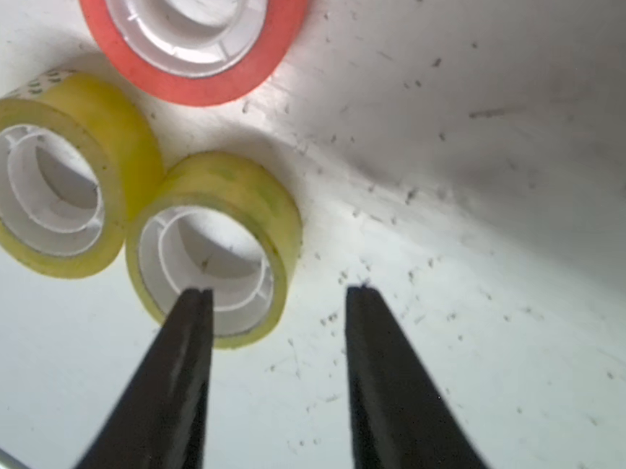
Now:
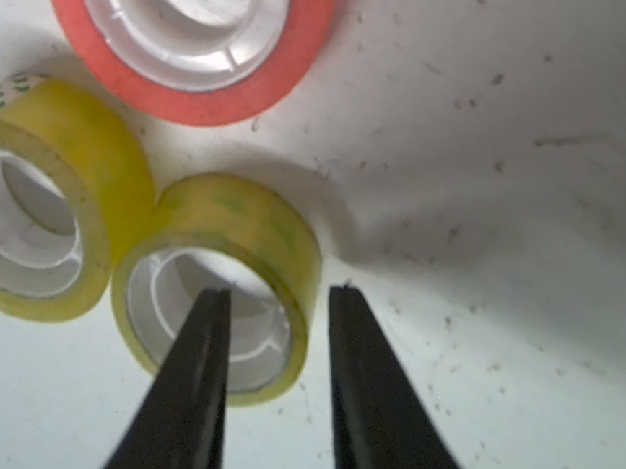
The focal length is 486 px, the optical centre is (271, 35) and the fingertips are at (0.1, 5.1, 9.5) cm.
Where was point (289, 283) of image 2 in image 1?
[271, 236]
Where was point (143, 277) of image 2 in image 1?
[151, 237]
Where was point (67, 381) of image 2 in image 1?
[86, 345]
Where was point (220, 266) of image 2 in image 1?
[215, 228]
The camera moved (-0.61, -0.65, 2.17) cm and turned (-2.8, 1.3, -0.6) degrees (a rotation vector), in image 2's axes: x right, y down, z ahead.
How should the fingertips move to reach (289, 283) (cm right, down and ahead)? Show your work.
Same point in image 1: (271, 236)
Lens distortion: small
Corrected for the turn = (271, 236) rotated by (2.8, -1.3, 0.6) degrees = (258, 209)
Shift in y = 209 − 283 = -74 px
Pixels from centre = 209 − 35 = 174 px
Depth = (focal length × move down − pixels from centre × move ahead) ÷ shift = (486 × (-0.65) − 174 × 2.17) ÷ (-74) = (-315.9 − 377.58) ÷ (-74) = -693.48 ÷ (-74) = 9.4 cm
Right of the camera ≈ 0.3 cm
Down from the camera ≈ 4.5 cm
Offset = (right, down, depth) − fingertips = (0.3, 4.5, 9.4) − (0.1, 5.1, 9.5) = (0.2, -0.6, -0.1) cm
Between the fingers? yes
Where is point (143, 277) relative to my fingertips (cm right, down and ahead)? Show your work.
Same point in image 1: (151, 237)
Lens distortion: small
Corrected for the turn = (151, 237) rotated by (2.8, -1.3, 0.6) degrees = (140, 209)
Shift in y = 209 − 277 = -68 px
Pixels from centre = 209 − 35 = 174 px
Depth = (focal length × move down − pixels from centre × move ahead) ÷ shift = (486 × (-0.65) − 174 × 2.17) ÷ (-68) = (-315.9 − 377.58) ÷ (-68) = -693.48 ÷ (-68) = 10.2 cm
Right of the camera ≈ -2.7 cm
Down from the camera ≈ 4.7 cm
Offset = (right, down, depth) − fingertips = (-2.7, 4.7, 10.2) − (0.1, 5.1, 9.5) = (-2.8, -0.4, 0.7) cm
Between the fingers? maybe
